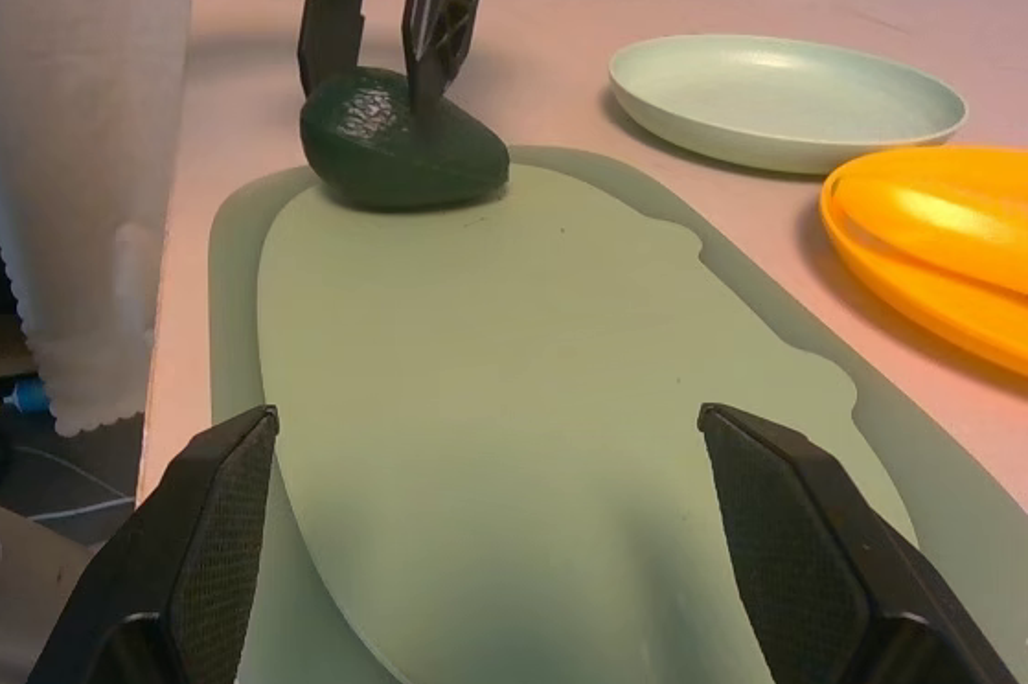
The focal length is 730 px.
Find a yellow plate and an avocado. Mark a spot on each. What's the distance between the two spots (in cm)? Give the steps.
Yellow plate: at (981, 315), depth ≈ 26.3 cm
Avocado: at (385, 157), depth ≈ 30.4 cm
Offset in the image plane ≈ 23.2 cm
Depth offset = 30.4 - 26.3 = 4.1 cm
Total distance = sqrt(offset in the image plane^2 + depth offset^2) = sqrt(23.2^2 + 4.1^2) = 23.6 cm
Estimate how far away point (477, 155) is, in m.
0.314
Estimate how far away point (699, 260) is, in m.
0.297
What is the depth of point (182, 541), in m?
0.090
